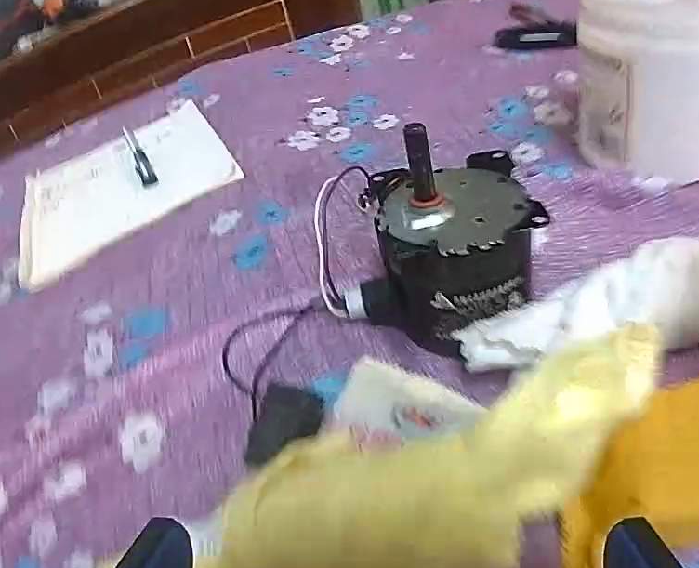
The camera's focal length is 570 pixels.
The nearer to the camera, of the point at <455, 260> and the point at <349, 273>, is the point at <455, 260>.
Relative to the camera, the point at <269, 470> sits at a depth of 15.2 cm.
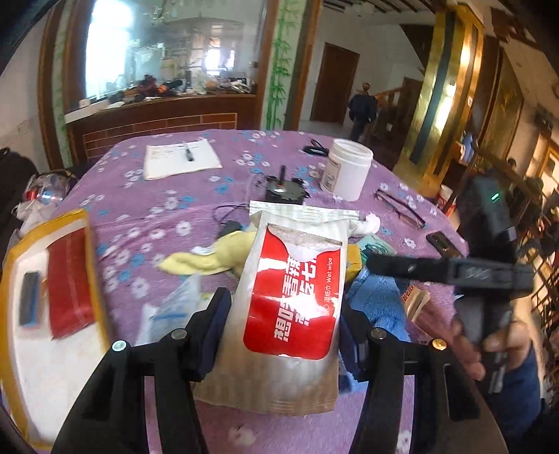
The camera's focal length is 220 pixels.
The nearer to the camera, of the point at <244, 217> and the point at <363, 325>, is the point at <363, 325>.
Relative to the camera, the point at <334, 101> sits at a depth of 406.5 cm.
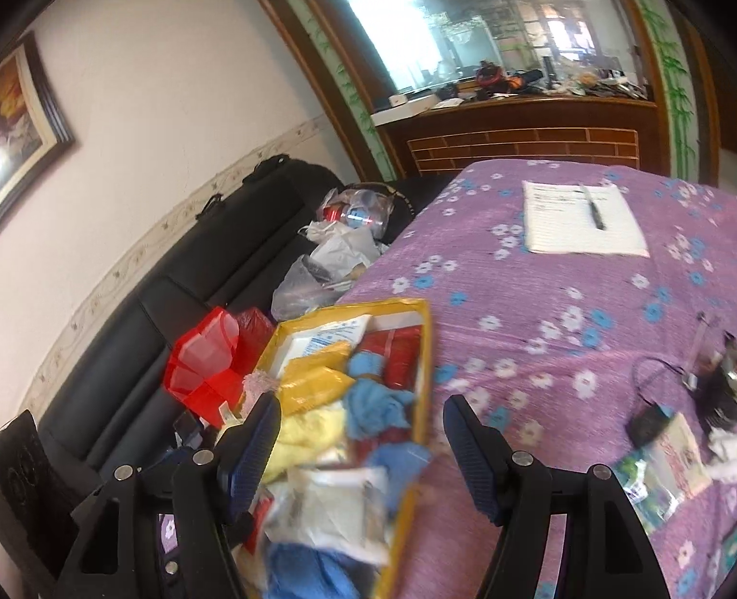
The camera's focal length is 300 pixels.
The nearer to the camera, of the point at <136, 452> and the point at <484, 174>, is the point at <484, 174>.
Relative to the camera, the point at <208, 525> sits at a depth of 4.4 cm.
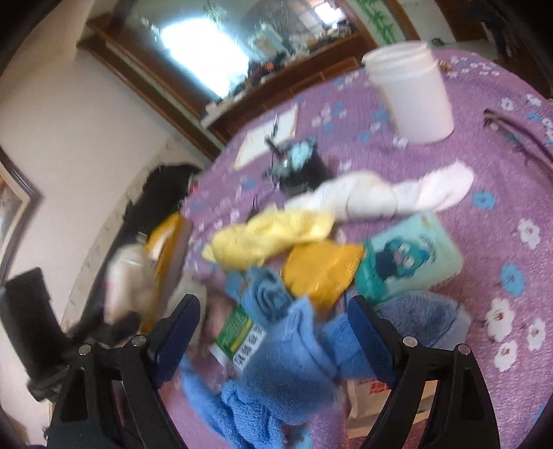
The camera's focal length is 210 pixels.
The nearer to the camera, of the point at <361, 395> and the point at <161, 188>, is the point at <361, 395>.
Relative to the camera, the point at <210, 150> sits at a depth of 168.4 cm.
